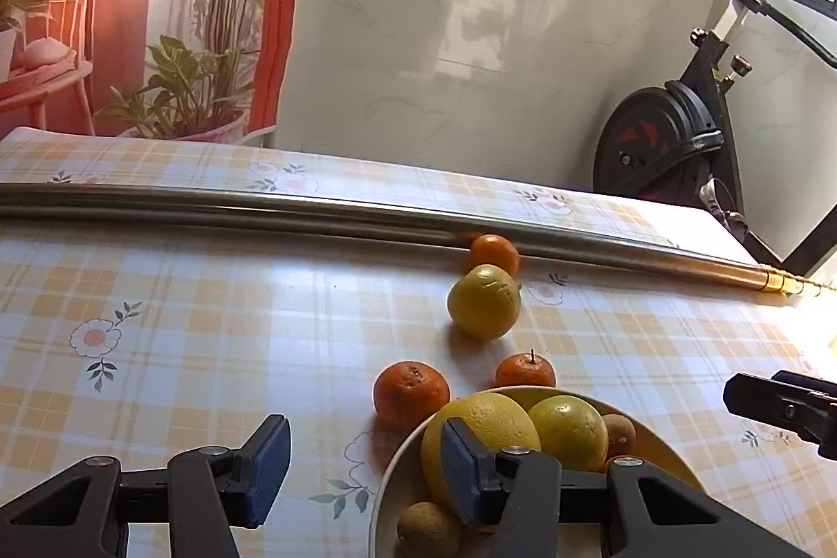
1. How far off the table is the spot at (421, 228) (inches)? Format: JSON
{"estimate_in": 0.7}
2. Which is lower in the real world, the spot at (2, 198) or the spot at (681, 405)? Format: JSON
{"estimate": "spot at (681, 405)"}
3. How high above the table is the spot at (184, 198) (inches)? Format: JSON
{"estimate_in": 0.9}
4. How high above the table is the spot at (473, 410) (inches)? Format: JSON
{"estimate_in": 2.2}
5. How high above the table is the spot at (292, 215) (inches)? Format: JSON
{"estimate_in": 0.7}
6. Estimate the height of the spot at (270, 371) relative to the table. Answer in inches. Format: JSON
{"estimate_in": 0.0}
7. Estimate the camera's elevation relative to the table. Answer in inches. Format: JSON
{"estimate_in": 8.6}
